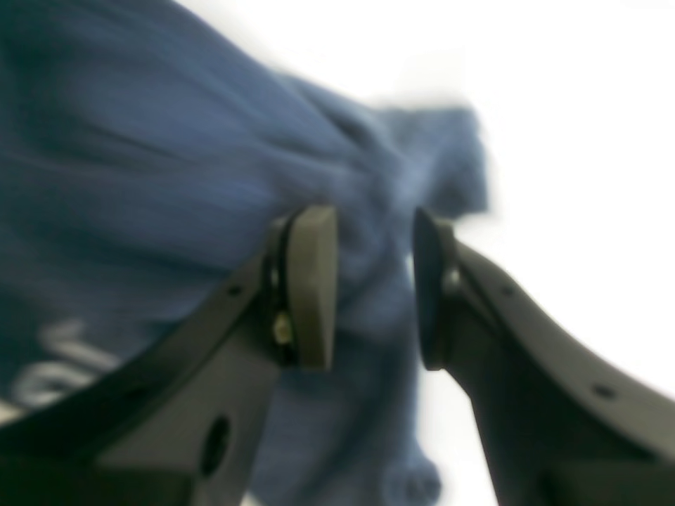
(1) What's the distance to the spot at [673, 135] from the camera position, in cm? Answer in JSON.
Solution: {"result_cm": 16.7}
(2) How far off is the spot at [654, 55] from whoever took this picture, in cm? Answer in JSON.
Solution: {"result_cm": 16.7}
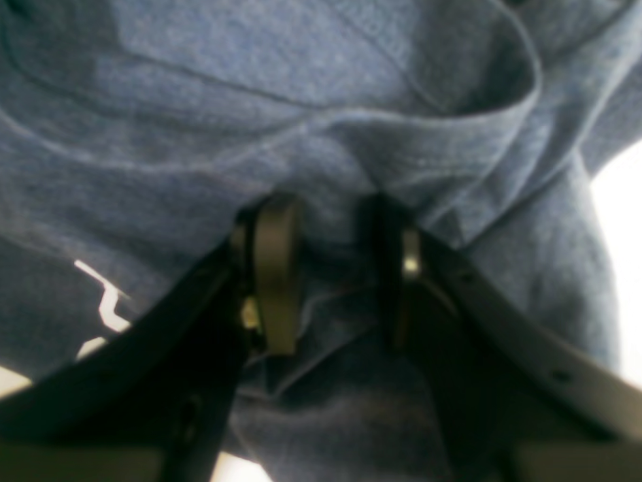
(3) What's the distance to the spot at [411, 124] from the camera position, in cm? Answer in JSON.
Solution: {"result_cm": 10.2}
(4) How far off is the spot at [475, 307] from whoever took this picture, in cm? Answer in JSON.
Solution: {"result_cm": 7.0}
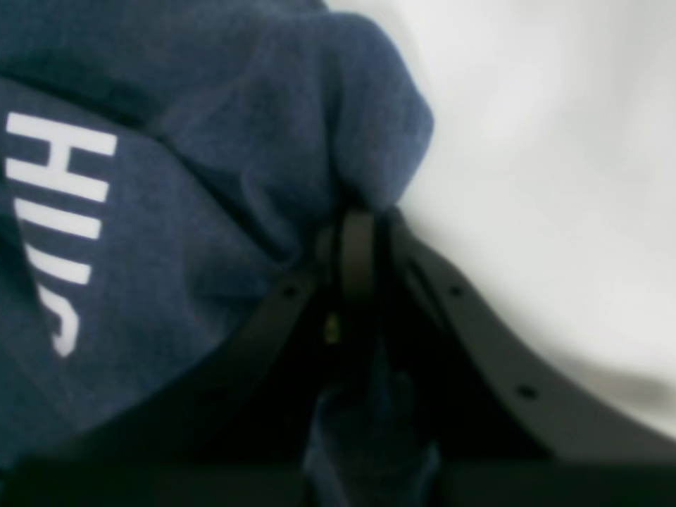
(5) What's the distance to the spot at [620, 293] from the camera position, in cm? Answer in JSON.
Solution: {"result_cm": 11.2}
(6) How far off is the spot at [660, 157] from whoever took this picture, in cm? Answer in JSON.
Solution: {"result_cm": 10.5}
